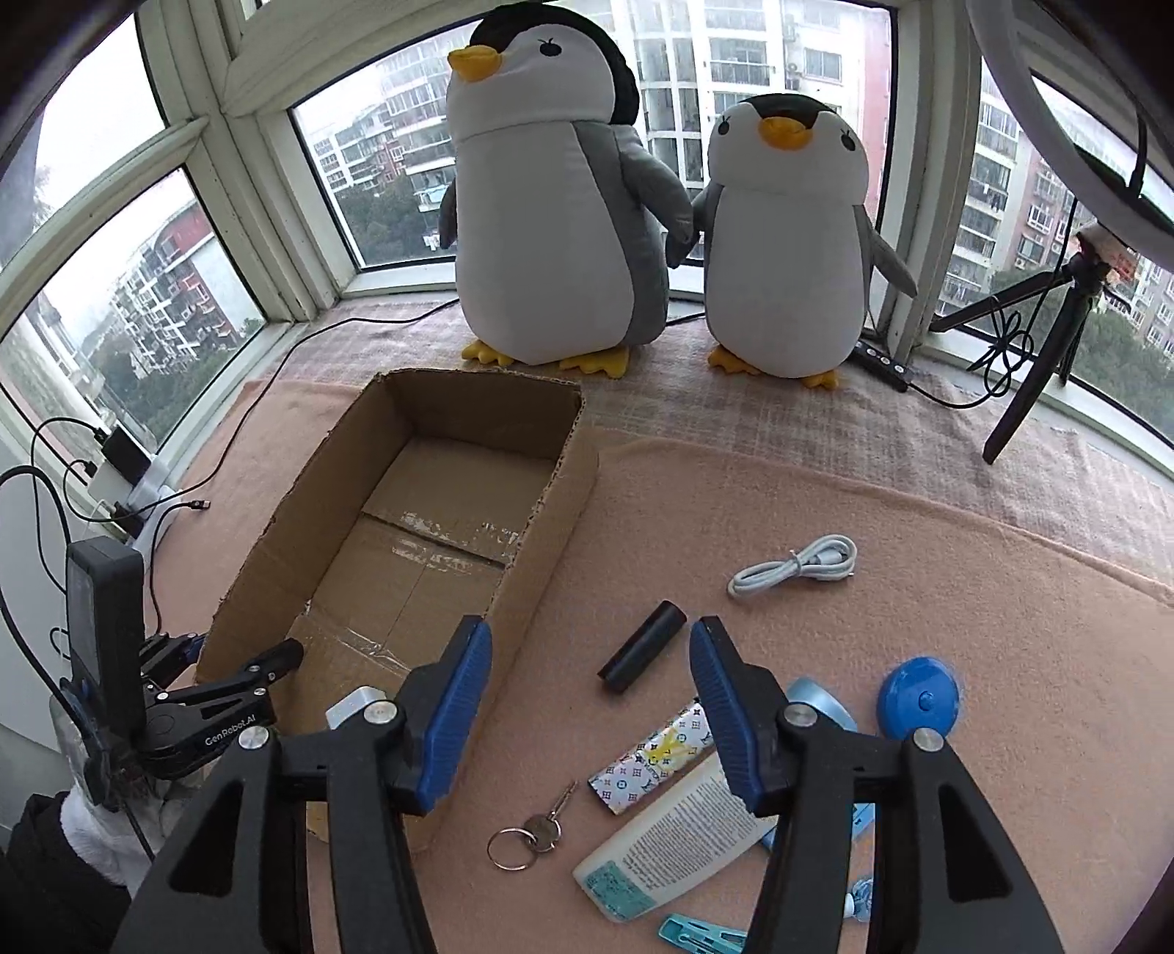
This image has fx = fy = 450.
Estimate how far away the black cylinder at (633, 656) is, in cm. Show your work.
Actual size: about 5.5 cm
Edges: (604, 690), (678, 608)
Size in pixels = sqrt((678 - 604)^2 + (690 - 608)^2) = 110 px
Distance from the camera = focal length * actual size / size in pixels = 450 * 5.5 / 110 = 22.5 cm
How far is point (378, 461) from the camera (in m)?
0.303
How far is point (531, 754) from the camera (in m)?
0.199
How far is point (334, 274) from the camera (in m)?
0.526
